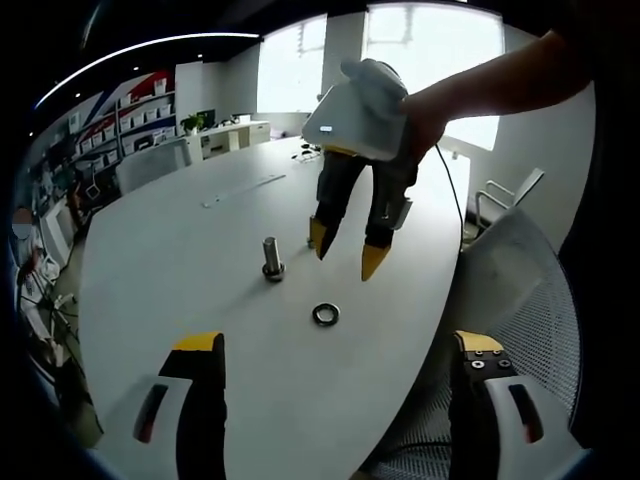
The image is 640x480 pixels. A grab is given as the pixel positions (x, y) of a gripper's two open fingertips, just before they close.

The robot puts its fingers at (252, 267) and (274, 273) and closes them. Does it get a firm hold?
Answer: No

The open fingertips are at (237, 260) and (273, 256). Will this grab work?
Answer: No

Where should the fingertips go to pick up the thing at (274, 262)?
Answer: [[258, 261], [285, 254]]

